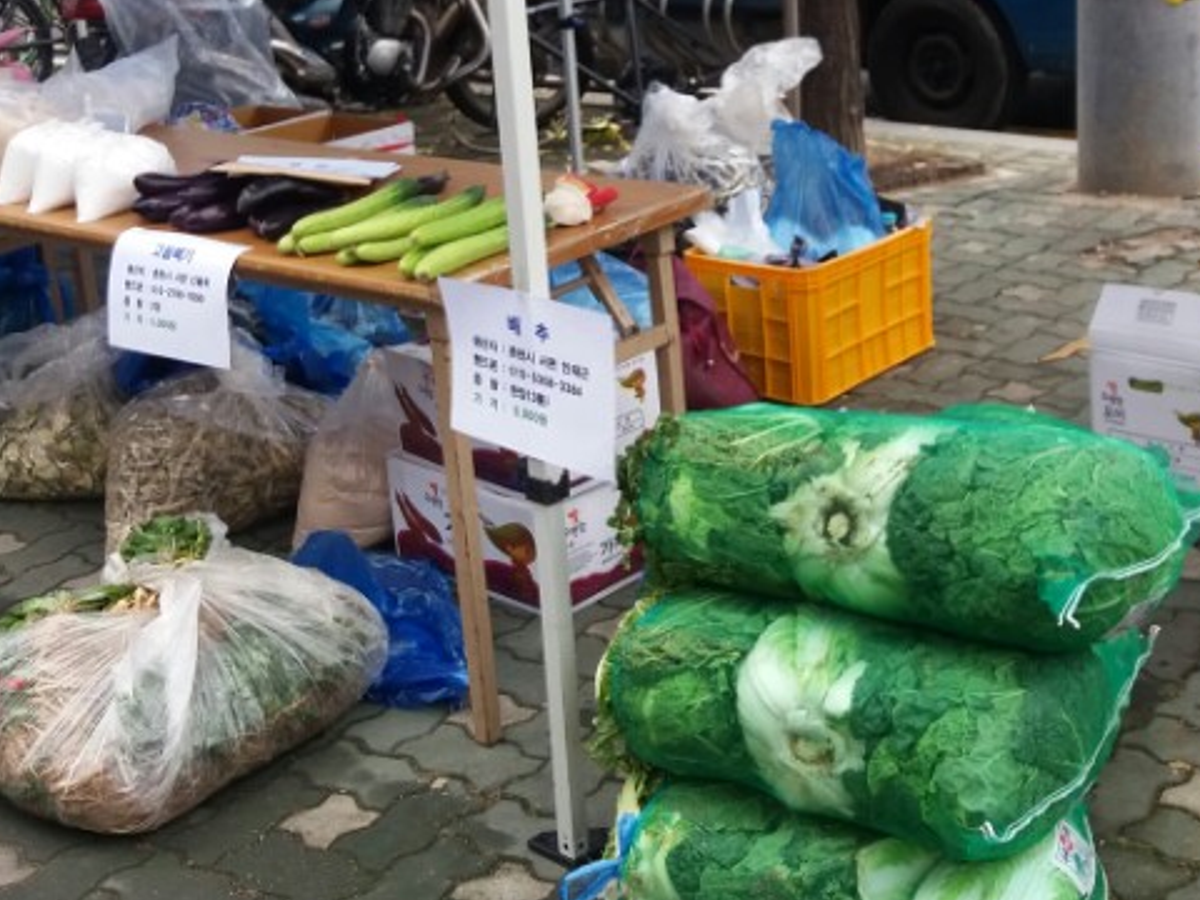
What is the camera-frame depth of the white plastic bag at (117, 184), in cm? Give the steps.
Opposite edges: (76, 220), (166, 147)
Physical size parallel to the image plane ≈ 25.4 cm
Size in pixels = √((166 - 76)² + (220 - 147)²) = 116 px
Focal length ≈ 1880 px
Distance from the camera = focal length · physical size / size in pixels = 1880 · 25.4 / 116 = 411.7 cm
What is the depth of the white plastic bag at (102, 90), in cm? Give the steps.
Opposite edges: (44, 107), (180, 63)
Physical size parallel to the image plane ≈ 37.3 cm
Size in pixels = √((180 - 44)² + (107 - 63)²) = 143 px
Distance from the camera = focal length · physical size / size in pixels = 1880 · 37.3 / 143 = 490.4 cm
